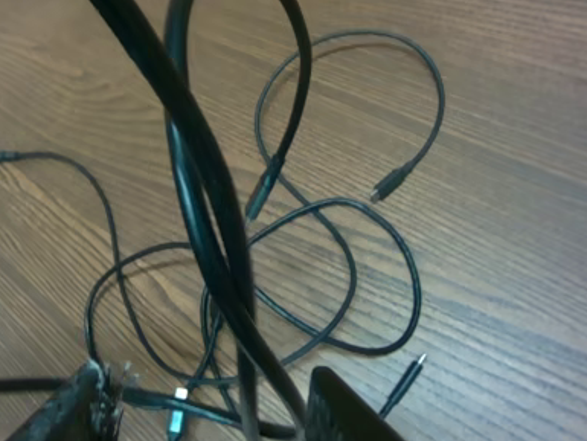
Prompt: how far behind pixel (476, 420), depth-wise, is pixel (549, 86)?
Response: approximately 8.3 cm

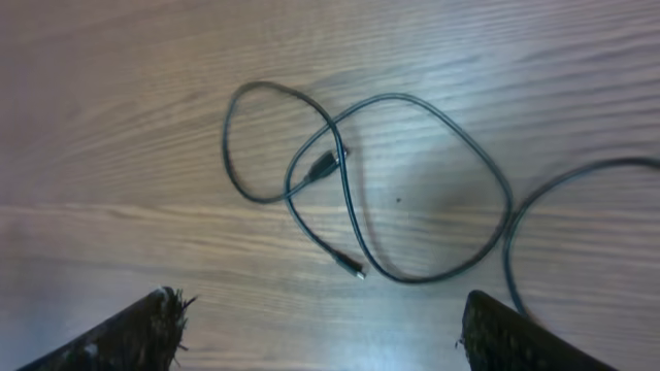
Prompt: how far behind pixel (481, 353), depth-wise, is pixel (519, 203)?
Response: approximately 16.9 cm

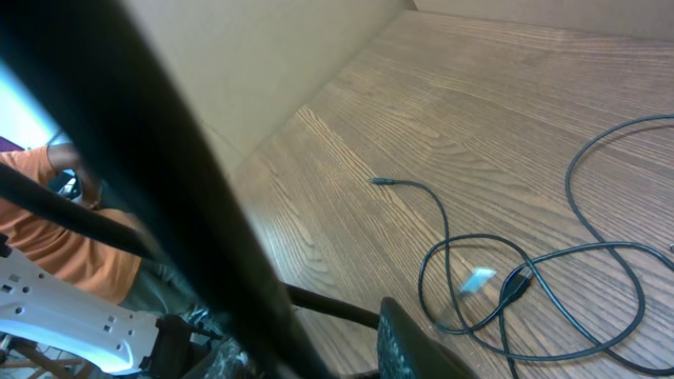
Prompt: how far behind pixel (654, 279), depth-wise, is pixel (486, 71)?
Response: approximately 29.4 cm

